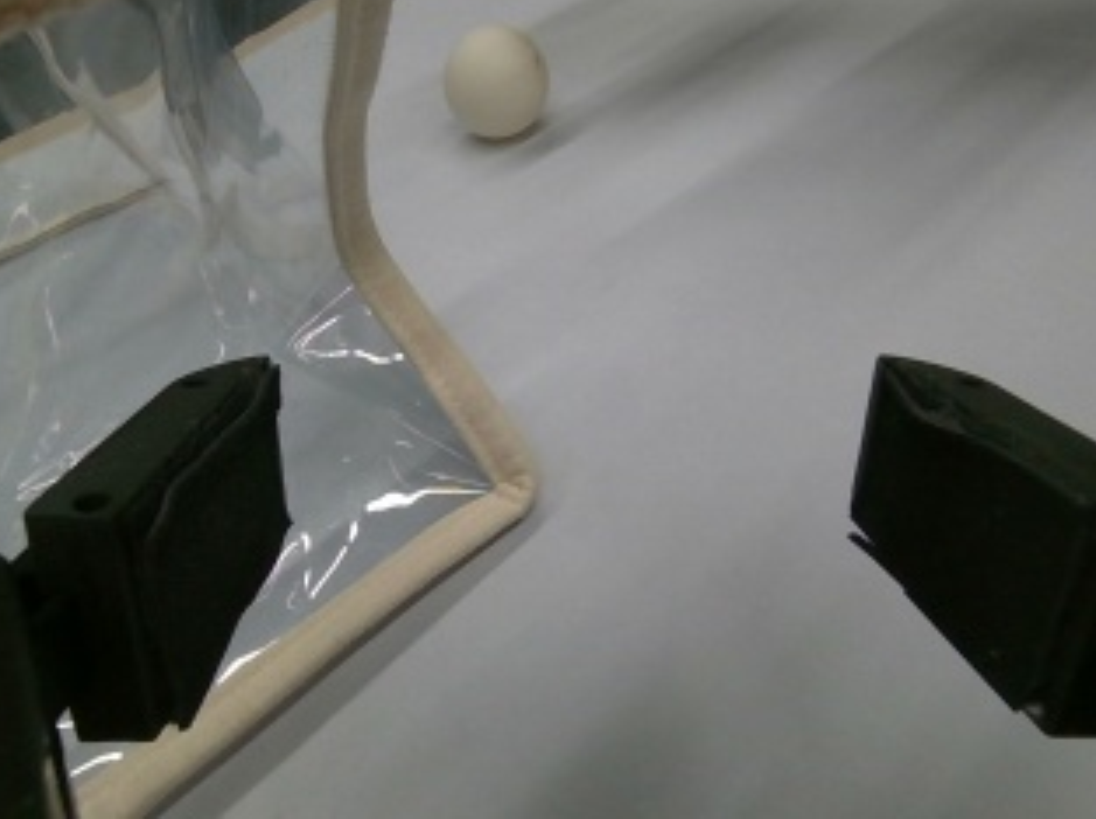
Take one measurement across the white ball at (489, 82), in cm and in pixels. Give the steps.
Actual span: about 3.7 cm
Edges: (446, 82), (548, 82)
Apparent span = 548 - 446 = 102 px
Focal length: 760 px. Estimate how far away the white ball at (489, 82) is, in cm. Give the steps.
Depth = focal length * actual span / apparent span = 760 * 3.7 / 102 = 27.6 cm
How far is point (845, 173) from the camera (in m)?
0.248
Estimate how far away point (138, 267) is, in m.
0.271
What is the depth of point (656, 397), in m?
0.191
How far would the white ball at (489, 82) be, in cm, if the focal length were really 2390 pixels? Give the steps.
Depth = focal length * actual span / apparent span = 2390 * 3.7 / 102 = 86.7 cm
